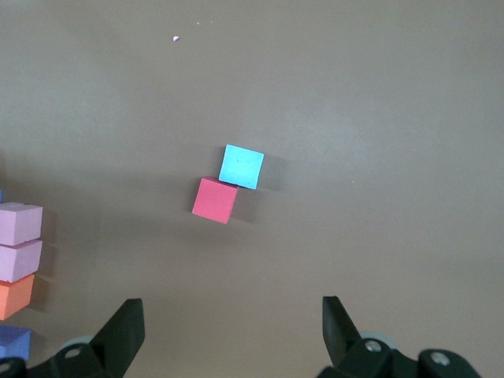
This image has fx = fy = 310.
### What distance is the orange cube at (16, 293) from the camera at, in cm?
54.0 cm

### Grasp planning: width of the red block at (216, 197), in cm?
5.9 cm

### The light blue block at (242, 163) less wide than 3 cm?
nope

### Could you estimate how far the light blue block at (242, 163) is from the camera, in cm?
48.1 cm

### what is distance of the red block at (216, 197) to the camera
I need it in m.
0.488 m

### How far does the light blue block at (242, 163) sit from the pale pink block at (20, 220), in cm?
38.9 cm

